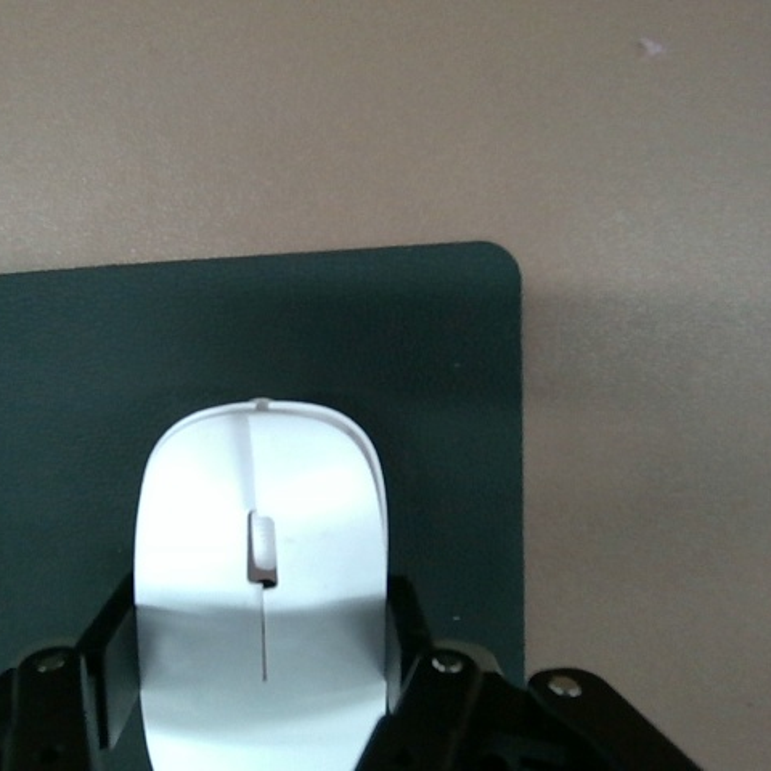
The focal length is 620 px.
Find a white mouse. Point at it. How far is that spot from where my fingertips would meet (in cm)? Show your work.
Where the fingertips would meet: at (266, 627), depth ≈ 16.4 cm
White mouse: at (259, 562), depth ≈ 13.7 cm
Ahead = object depth - fingertip depth = 13.7 - 16.4 = -2.7 cm
Right of the fingertips ≈ 0.0 cm
Down from the fingertips ≈ -2.5 cm
Distance = sqrt(ahead^2 + right^2 + down^2) = sqrt((-2.7)^2 + 0.0^2 + (-2.5)^2) = 3.7 cm
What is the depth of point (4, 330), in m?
0.17
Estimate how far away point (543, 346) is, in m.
0.17
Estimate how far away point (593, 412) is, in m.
0.17
